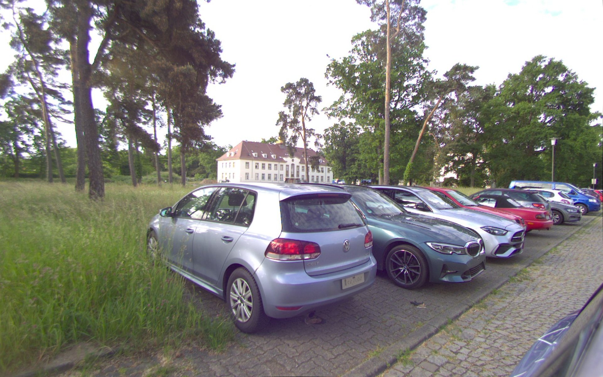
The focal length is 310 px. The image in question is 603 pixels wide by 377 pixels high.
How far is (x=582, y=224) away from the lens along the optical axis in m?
13.2

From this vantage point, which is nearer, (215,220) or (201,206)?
(215,220)

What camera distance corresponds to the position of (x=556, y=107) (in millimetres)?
57145

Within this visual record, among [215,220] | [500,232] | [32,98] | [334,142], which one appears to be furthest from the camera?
[334,142]

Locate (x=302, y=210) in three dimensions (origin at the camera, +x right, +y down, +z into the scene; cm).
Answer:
(6, 28, 347)

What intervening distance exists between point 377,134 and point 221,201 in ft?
156

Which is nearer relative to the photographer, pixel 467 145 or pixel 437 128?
pixel 437 128

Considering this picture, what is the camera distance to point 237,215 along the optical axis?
138 inches

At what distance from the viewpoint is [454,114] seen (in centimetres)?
4604

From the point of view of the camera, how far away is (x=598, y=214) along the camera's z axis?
60.8 feet

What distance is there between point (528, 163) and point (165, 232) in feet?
246

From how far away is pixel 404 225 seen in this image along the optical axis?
4780 millimetres

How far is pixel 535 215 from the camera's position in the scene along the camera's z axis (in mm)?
9550

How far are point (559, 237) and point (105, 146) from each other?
5210 centimetres

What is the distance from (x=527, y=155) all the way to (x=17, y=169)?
115227 mm

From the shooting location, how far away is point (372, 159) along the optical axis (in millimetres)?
54480

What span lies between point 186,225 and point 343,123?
256 feet

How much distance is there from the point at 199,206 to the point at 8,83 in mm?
5051

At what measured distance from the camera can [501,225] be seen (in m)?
6.27

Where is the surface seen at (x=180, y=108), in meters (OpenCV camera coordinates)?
(-3.38, -2.12, 9.00)

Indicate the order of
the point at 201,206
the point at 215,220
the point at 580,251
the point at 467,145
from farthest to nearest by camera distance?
the point at 467,145 → the point at 580,251 → the point at 201,206 → the point at 215,220

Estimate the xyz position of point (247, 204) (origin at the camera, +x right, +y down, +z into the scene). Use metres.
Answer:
(-0.55, 0.21, 3.45)

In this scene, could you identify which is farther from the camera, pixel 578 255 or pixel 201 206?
pixel 578 255
